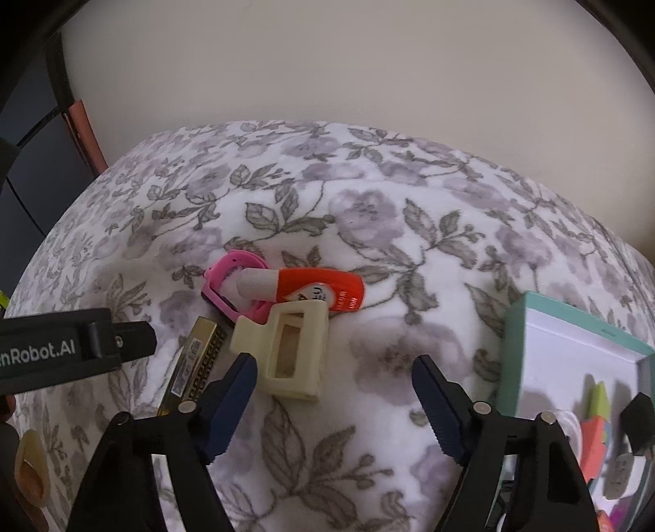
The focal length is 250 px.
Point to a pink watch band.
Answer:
[229, 287]

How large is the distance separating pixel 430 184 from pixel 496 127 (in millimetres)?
168

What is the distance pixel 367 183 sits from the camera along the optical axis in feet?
0.777

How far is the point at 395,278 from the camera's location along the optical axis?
0.175 meters

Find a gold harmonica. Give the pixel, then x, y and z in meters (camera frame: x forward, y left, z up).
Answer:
(197, 364), at (0.128, 0.079, -0.045)

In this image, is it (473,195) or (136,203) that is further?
(136,203)

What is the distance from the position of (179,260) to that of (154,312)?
0.054 m

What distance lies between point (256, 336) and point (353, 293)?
0.062 m

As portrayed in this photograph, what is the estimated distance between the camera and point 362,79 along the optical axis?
277mm

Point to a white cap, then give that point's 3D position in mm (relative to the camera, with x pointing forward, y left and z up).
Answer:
(259, 284), at (142, 42, 2)

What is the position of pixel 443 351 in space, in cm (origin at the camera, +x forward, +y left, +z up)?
(14.4, -6.9, -3.9)

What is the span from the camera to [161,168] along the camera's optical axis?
0.325 m

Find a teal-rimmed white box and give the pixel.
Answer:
(528, 327)

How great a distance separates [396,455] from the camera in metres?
0.114

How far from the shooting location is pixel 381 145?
0.284 metres

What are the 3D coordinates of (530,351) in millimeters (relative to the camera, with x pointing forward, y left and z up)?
(133, -140, -44)

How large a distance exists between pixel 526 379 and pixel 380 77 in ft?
1.295

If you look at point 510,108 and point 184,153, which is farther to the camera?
point 184,153

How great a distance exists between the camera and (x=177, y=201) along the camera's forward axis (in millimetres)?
255

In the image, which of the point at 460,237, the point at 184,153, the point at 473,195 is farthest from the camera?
the point at 184,153

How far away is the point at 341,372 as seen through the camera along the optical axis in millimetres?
142
